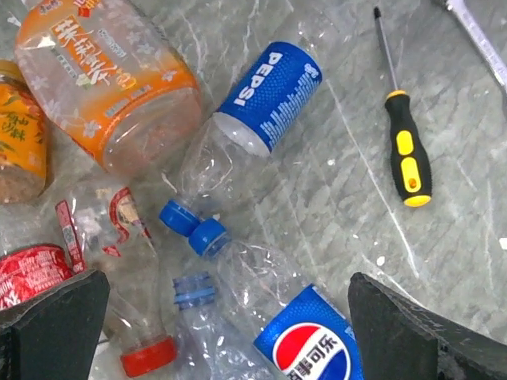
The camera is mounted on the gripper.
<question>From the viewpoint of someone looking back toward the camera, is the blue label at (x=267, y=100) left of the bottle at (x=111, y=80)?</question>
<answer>yes</answer>
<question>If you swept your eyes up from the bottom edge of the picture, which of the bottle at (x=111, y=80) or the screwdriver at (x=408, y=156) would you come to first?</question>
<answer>the screwdriver</answer>
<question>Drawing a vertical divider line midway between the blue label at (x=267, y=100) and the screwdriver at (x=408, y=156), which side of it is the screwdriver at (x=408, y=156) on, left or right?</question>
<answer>right</answer>
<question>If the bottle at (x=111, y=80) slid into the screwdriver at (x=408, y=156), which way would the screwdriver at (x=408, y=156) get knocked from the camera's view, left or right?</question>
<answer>right</answer>
